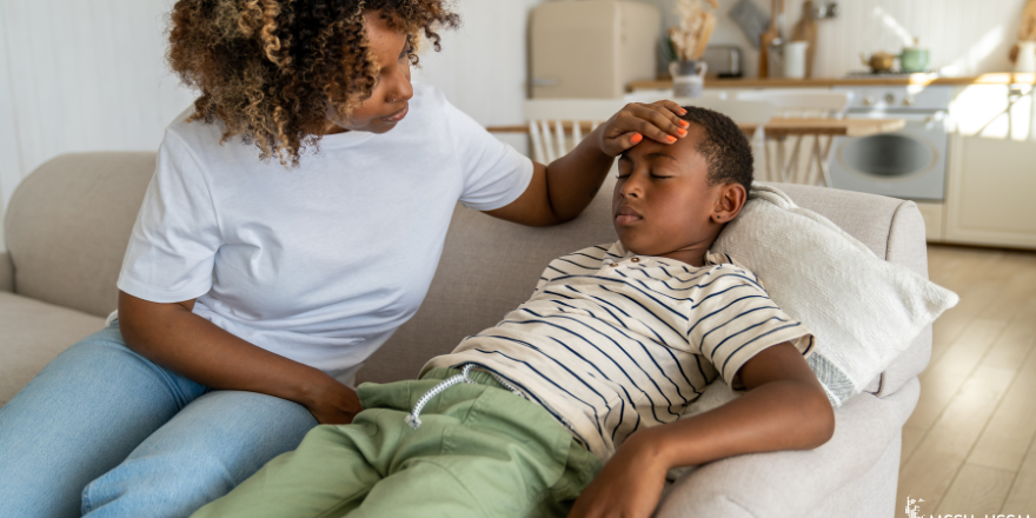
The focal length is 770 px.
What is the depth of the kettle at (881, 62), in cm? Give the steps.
Edge pixels: (860, 60), (898, 57)
Real span: about 20.1 cm
Span in the image = sqrt((898 - 860)^2 + (60 - 57)^2) = 38 px
Distance from the camera = focal length * real span / span in the image = 770 * 20.1 / 38 = 407.3 cm
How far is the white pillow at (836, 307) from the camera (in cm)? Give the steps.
Edge pixels: (720, 233), (903, 352)
Real span: about 27.0 cm
Span in the image = sqrt((903 - 720)^2 + (352 - 233)^2) = 218 px
Distance from the camera = focal length * real span / span in the image = 770 * 27.0 / 218 = 95.4 cm
